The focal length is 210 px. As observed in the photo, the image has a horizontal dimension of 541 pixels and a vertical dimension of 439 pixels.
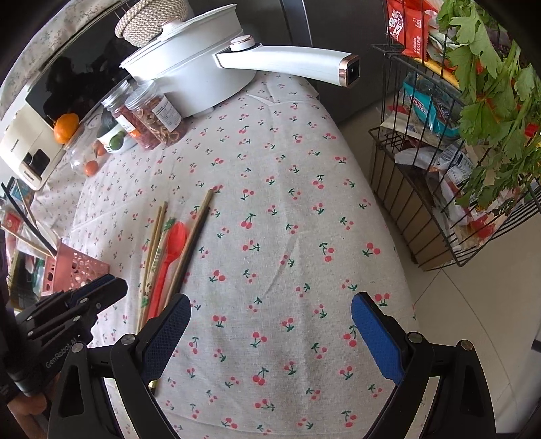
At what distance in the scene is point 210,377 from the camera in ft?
0.535

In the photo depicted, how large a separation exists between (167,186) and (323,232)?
22.8cm

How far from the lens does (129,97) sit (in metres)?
0.215

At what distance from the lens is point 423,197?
0.275 meters

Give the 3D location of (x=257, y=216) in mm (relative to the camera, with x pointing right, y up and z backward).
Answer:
(-15, 22, -217)

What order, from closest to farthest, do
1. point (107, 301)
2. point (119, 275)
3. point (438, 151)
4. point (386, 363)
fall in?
point (386, 363) → point (107, 301) → point (438, 151) → point (119, 275)

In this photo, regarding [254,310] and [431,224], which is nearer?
[254,310]

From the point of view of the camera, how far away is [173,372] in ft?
0.565

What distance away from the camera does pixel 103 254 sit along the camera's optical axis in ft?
0.868

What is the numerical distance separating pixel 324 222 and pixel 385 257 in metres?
0.067

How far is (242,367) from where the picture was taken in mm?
161

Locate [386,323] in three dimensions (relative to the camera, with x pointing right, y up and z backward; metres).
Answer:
(0.052, -0.039, -0.079)

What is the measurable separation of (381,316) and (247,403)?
0.484ft

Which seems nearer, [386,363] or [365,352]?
[386,363]

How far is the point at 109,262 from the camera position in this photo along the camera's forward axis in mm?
255

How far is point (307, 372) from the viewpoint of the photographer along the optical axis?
145 mm

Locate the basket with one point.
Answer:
(74,267)

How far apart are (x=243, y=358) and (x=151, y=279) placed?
0.451 ft

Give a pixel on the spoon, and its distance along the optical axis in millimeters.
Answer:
[172,243], 225 millimeters
